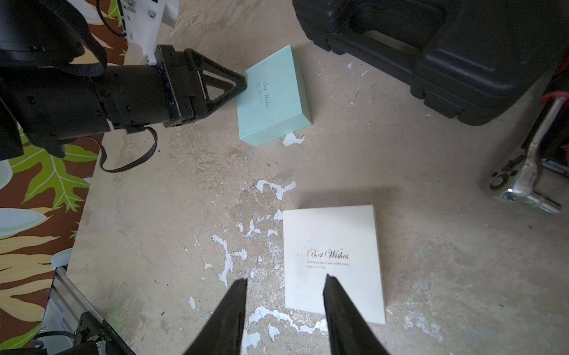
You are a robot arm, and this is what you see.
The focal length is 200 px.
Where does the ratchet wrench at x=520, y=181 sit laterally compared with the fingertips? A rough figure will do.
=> Should be 0.17 m to the right.
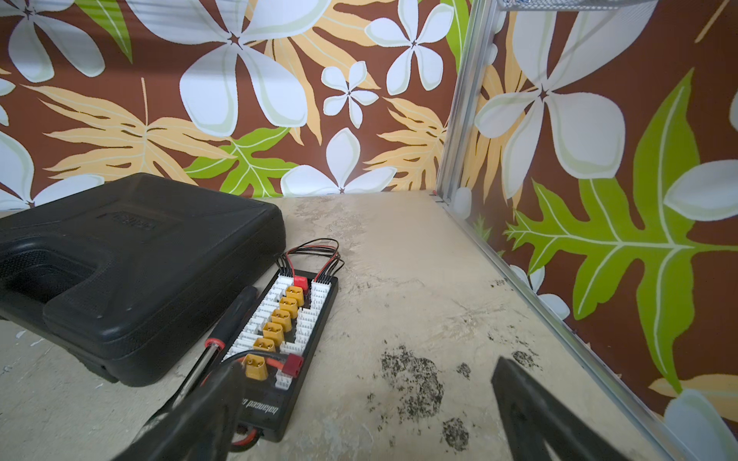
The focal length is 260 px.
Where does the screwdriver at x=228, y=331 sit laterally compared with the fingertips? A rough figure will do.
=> Should be 0.12 m to the left.
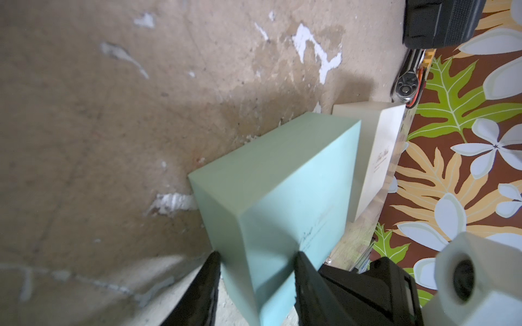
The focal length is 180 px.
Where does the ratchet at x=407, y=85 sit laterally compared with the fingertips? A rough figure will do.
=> Should be 0.21 m to the right.
